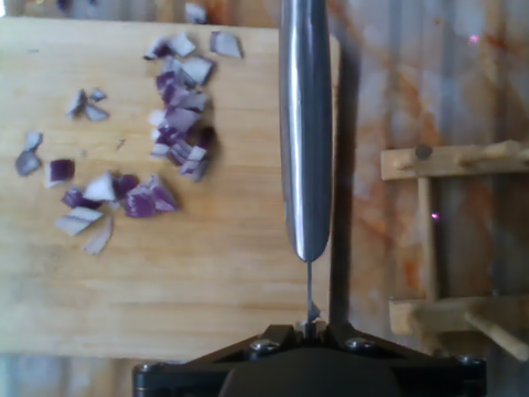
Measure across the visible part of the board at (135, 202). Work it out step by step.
Real size ≈ 23.5 cm
Endpoints: (135, 23), (135, 357)
Size in the image = 357 - 23 = 334 px
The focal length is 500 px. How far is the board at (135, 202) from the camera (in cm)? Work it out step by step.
Distance = focal length · real size / size in the image = 500 · 23.5 / 334 = 35.2 cm
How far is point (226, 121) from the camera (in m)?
0.350
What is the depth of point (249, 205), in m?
0.352
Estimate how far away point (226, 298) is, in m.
0.353
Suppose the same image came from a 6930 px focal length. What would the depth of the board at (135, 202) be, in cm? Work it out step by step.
Distance = focal length · real size / size in the image = 6930 · 23.5 / 334 = 487.6 cm
